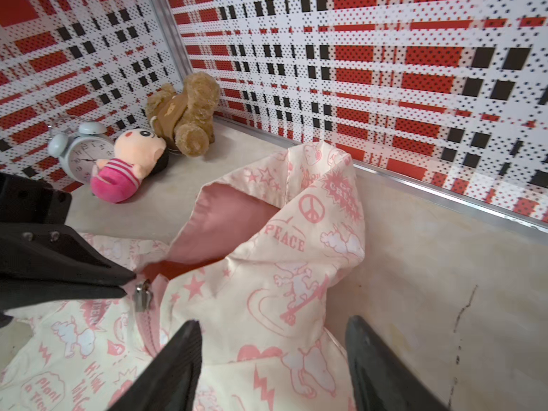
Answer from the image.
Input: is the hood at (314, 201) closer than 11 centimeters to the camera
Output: no
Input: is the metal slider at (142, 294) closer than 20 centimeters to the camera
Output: yes
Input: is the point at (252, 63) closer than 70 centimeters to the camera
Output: yes
